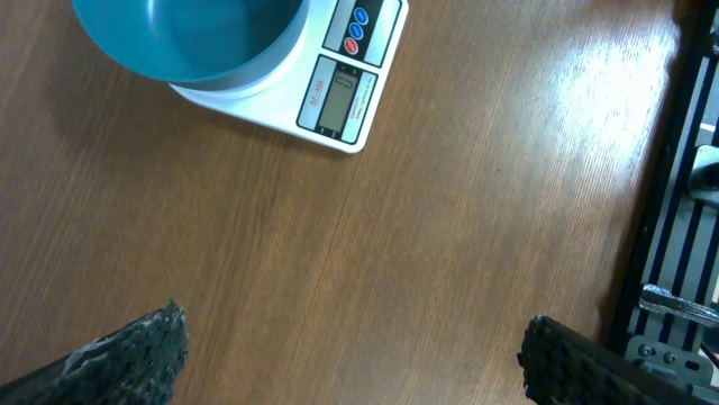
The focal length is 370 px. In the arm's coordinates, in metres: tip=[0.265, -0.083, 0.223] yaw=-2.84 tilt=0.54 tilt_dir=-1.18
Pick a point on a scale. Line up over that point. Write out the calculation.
Scale: pixel (312, 100)
Going straight down, the gripper lands at: (373, 261)
Offset right in the image ~ -0.052 m
Offset up in the image ~ 0.141 m
Image right, in the arm's axes = (cos(yaw), sin(yaw)) = (cos(-2.84), sin(-2.84)) = (-0.955, -0.297)
Image up, in the arm's axes = (-sin(yaw), cos(yaw)) = (0.297, -0.955)
Move = offset right * image right + offset up * image up = -0.052 * (-0.955, -0.297) + 0.141 * (0.297, -0.955) = (0.092, -0.119) m
Target = tip + move = (0.265, -0.083) + (0.092, -0.119) = (0.357, -0.202) m
Distance to move = sqrt(0.092**2 + (-0.119)**2) = 0.150 m
Lined up to begin with (within 0.02 m)? 0.150 >= 0.02, so no
